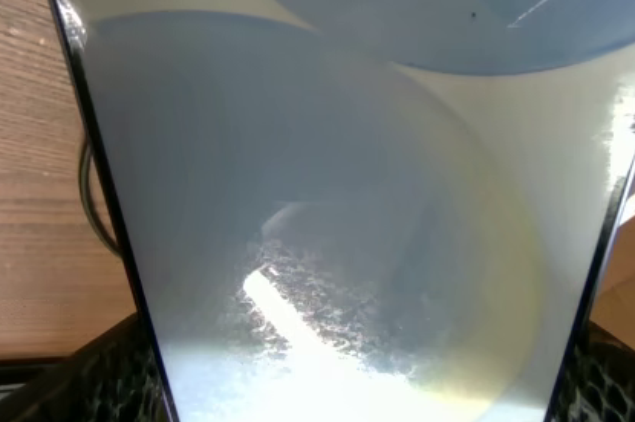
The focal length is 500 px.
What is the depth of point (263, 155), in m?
0.067
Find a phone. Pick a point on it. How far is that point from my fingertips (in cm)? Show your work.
Where the fingertips would meet: pixel (365, 341), depth ≈ 9.5 cm
Phone: pixel (366, 58), depth ≈ 6.0 cm
Forward = object depth − fingertip depth = 6.0 − 9.5 = -3.5 cm
Right of the fingertips ≈ 0.0 cm
Down from the fingertips ≈ -4.7 cm
Straight-line distance = √(forward² + right² + down²) = √((-3.5)² + 0.0² + (-4.7)²) = 5.9 cm
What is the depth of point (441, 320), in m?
0.081
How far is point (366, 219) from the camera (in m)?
0.072
